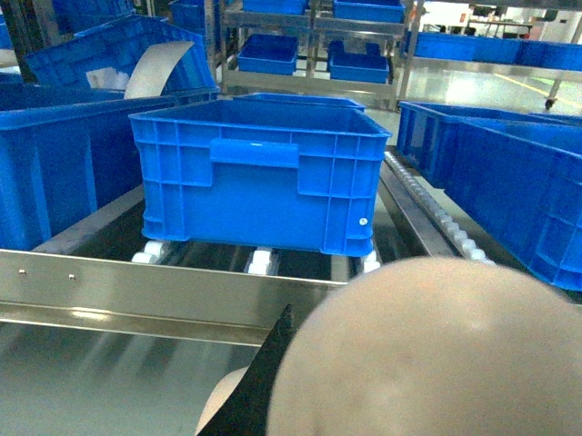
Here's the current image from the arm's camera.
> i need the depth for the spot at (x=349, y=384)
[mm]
Somewhere near 69mm.
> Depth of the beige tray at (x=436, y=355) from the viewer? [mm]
Estimated at 68mm.
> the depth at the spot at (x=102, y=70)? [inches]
Maybe 32.3in.
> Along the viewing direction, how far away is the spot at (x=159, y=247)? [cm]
Maybe 48.6cm.
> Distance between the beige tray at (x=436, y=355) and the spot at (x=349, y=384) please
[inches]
That's roughly 0.7in.
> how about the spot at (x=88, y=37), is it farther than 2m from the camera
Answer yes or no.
No.
